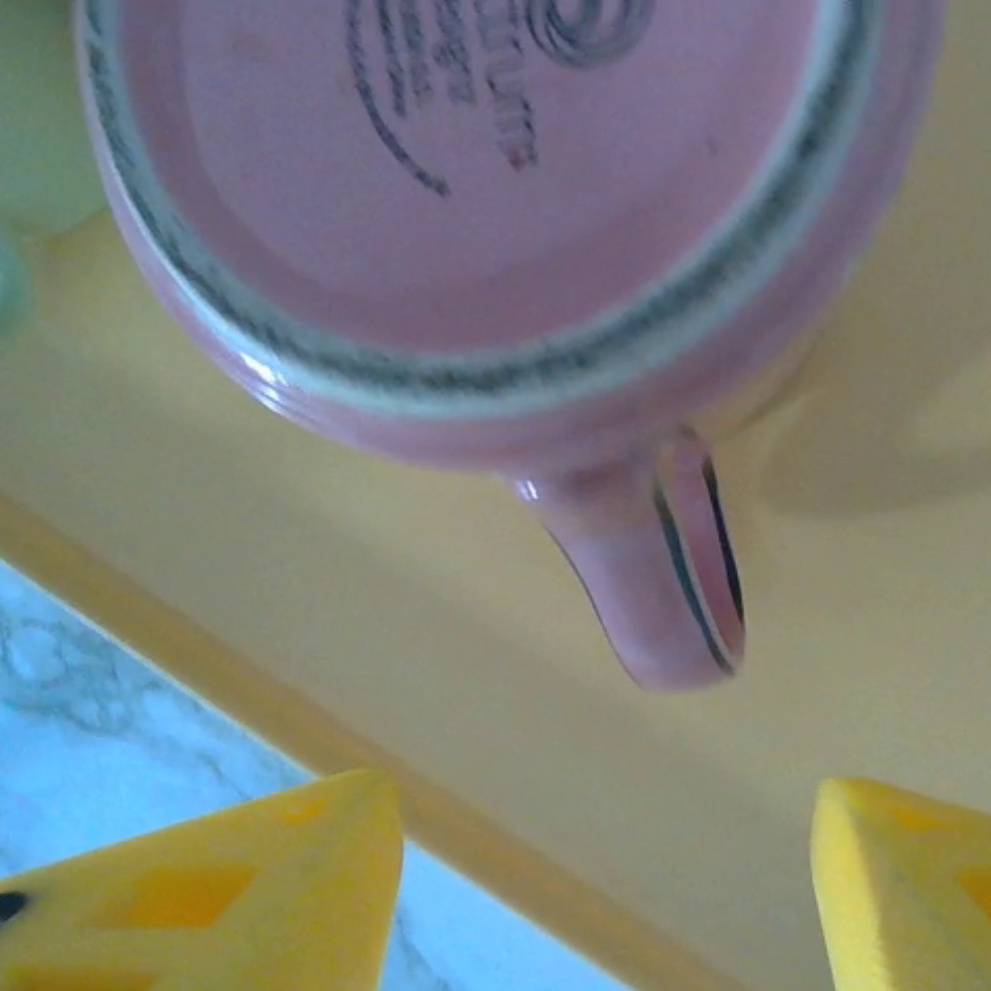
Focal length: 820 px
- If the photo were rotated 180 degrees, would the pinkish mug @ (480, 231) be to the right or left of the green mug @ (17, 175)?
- left
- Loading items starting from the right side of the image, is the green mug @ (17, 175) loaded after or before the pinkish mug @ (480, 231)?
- after
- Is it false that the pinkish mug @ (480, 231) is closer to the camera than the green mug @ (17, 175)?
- no
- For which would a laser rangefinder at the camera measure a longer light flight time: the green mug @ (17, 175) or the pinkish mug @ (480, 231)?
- the green mug
